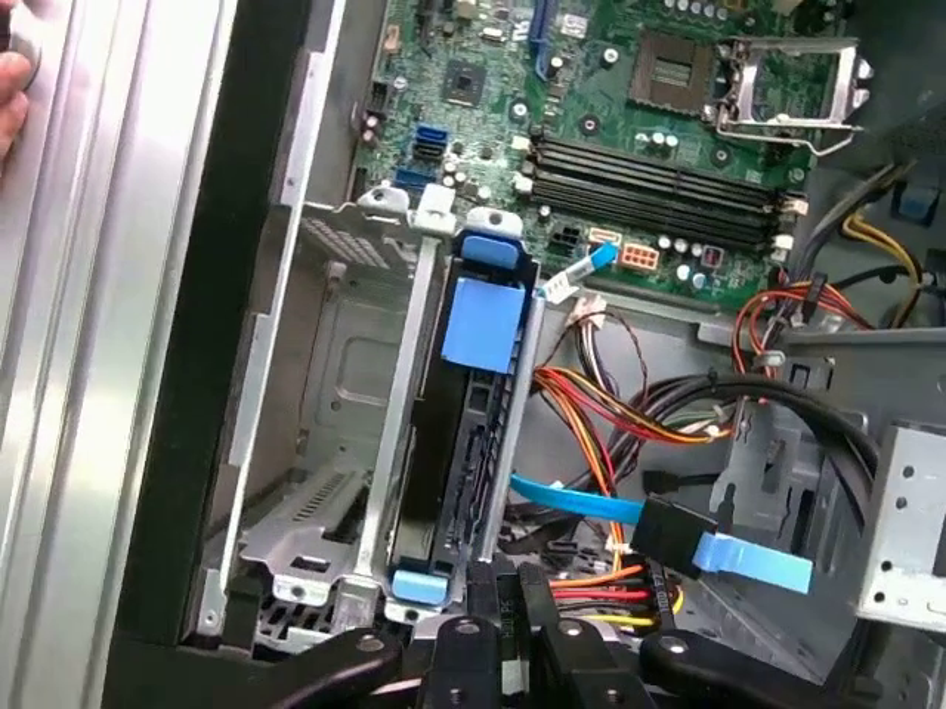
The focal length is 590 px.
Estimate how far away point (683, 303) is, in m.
0.333
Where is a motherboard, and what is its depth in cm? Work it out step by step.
Pixel: (566, 114)
Endpoints: (365, 104), (813, 159)
Size in pixels = sqrt((813 - 365)**2 + (159 - 104)**2) = 451 px
True size ~ 24.8 cm
Depth = focal length * true size / size in pixels = 590 * 24.8 / 451 = 32.4 cm
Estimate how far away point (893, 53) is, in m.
0.287
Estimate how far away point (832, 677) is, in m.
0.209
